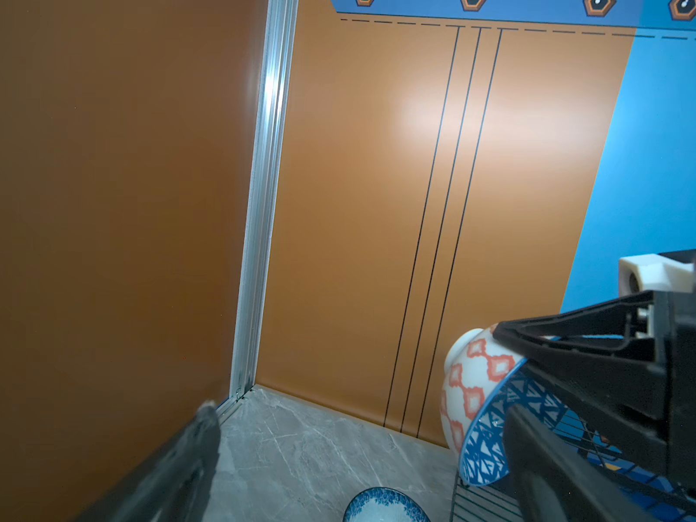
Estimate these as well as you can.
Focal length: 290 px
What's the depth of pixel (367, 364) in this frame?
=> It's about 64 cm away.
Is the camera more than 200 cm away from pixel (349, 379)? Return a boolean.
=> False
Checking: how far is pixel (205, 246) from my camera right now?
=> Its depth is about 53 cm.
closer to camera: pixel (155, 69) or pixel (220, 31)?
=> It looks like pixel (155, 69) is nearer.
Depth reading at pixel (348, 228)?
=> It's 61 cm away.
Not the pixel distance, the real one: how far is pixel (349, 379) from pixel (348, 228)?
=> 31 cm
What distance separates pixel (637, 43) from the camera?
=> Roughly 44 cm from the viewpoint.
